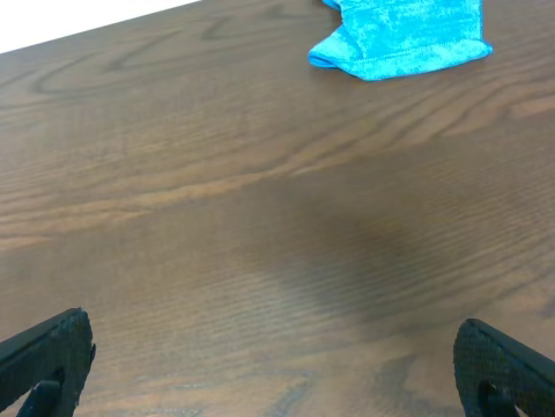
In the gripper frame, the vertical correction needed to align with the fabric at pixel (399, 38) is 0.069 m up.
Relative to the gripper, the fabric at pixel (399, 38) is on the right.
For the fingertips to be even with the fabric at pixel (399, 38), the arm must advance 0.386 m.
